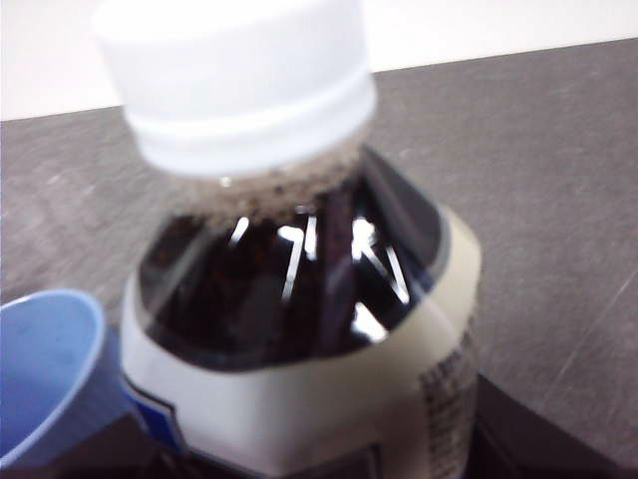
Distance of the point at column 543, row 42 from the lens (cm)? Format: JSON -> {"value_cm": 49.5}
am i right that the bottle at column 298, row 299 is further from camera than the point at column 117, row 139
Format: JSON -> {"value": false}
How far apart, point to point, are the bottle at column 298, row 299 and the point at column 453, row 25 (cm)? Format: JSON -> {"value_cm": 52.3}
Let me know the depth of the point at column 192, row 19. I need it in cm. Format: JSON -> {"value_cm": 13.6}
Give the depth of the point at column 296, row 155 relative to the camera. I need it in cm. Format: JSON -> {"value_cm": 16.8}
